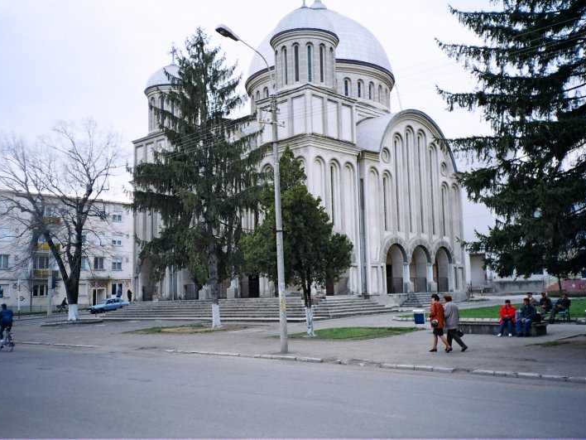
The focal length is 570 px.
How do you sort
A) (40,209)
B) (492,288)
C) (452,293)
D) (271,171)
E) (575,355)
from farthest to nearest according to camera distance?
(492,288), (452,293), (40,209), (271,171), (575,355)

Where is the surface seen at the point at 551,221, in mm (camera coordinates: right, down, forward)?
(5679, 36, 12379)

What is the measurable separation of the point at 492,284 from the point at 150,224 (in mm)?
33584

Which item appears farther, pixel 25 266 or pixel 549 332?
pixel 25 266

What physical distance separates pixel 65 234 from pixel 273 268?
19398 mm

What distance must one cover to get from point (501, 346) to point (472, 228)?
46.2m

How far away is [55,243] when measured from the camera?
192ft

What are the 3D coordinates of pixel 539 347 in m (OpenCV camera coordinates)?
(6.32, 3.27, 14.47)

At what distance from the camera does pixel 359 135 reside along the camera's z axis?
38.8m

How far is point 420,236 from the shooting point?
131 ft

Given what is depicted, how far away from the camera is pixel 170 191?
26.4 m

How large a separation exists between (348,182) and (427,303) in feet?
29.6

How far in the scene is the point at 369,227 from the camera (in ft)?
118

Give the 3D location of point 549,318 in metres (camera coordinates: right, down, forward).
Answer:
(9.42, 3.62, 20.74)

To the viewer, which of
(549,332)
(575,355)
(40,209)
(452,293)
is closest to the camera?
(575,355)

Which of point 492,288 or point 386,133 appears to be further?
point 492,288

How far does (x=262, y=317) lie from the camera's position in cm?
2887

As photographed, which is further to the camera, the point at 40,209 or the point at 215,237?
the point at 40,209

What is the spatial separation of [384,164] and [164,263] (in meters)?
18.3

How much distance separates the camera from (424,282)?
40281 mm

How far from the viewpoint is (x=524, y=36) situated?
45.4 feet

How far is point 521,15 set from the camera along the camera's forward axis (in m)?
13.8

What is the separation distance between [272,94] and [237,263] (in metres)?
10.8
